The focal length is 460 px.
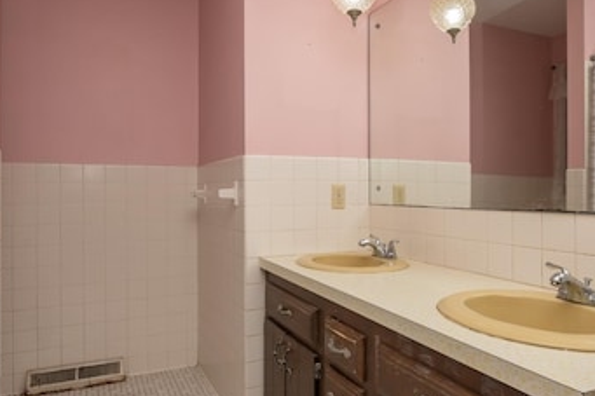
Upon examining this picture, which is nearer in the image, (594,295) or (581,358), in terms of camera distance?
(581,358)

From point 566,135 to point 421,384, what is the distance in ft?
2.91

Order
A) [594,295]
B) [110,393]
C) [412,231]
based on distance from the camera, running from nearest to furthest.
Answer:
1. [594,295]
2. [412,231]
3. [110,393]

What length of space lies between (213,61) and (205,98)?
0.28m

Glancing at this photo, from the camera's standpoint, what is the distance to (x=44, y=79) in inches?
107

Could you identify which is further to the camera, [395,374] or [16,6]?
[16,6]

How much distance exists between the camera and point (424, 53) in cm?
196

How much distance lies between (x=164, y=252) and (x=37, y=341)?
2.67 feet

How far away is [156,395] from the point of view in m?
2.57

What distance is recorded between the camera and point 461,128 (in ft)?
5.93

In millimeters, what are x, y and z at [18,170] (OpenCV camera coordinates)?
(-1531, -158, 2673)

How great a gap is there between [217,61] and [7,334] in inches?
73.2

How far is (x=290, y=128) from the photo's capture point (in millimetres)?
2136

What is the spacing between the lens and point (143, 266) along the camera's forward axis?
114 inches

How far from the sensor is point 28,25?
2.70m

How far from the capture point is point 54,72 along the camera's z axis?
108 inches

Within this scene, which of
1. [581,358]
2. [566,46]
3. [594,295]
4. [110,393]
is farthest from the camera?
[110,393]

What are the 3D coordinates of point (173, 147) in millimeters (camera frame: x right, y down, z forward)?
(-771, -324, 2985)

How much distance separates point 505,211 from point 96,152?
2.31 metres

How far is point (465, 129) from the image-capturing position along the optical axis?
1.79 metres

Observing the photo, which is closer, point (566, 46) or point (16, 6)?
point (566, 46)

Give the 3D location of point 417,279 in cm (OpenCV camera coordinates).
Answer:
(41, 27, 153)

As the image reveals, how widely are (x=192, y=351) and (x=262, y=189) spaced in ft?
4.78
